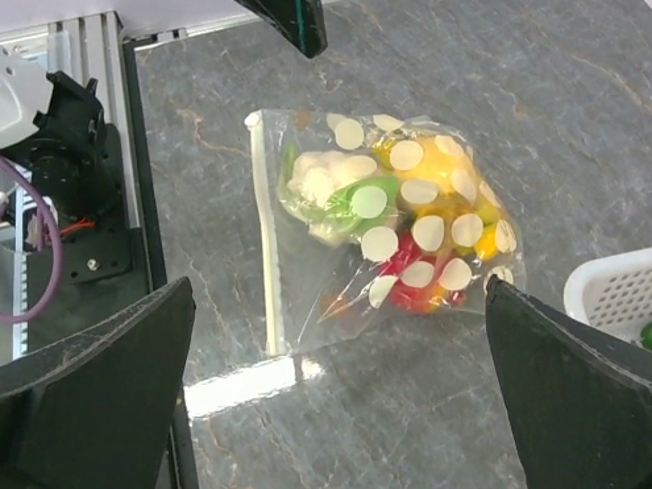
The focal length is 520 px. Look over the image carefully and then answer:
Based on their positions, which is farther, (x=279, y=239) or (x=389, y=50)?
(x=389, y=50)

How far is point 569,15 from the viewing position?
0.682 meters

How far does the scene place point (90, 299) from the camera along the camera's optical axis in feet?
1.687

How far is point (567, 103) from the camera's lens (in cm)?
61.0

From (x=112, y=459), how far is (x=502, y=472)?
40.8 centimetres

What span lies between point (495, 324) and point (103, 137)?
1.488ft

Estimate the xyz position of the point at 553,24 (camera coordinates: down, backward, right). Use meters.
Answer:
(-0.300, -0.675, 0.311)

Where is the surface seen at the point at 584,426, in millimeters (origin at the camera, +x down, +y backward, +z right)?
(32, -89, 45)

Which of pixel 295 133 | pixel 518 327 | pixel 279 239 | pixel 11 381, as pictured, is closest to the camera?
pixel 11 381

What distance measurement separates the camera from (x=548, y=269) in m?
0.512

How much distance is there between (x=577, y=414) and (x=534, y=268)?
17.86 inches

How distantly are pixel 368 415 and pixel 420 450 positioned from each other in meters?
0.052

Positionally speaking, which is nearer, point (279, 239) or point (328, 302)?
point (328, 302)

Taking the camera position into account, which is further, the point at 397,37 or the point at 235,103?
the point at 397,37

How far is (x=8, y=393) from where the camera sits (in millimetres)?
75

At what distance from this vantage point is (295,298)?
15.47 inches

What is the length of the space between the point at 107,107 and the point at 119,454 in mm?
611

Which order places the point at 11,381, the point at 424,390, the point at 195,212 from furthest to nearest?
the point at 195,212, the point at 424,390, the point at 11,381

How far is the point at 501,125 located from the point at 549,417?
54.9 cm

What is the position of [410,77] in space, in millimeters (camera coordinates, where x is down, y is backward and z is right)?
(-212, -639, 107)

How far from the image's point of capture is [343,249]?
1.366 feet

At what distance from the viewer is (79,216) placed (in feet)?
1.738

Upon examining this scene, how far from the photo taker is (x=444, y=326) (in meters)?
0.490
